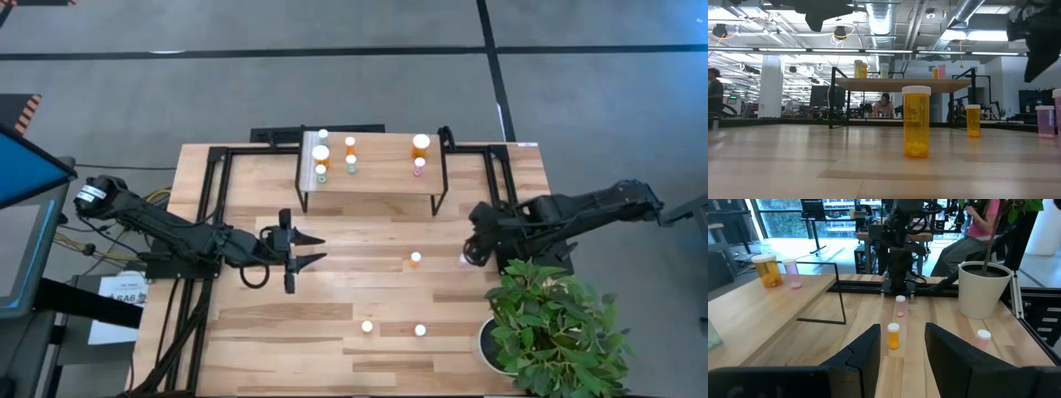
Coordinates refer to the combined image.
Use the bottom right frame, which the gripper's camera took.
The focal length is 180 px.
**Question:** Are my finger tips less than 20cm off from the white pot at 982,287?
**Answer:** No

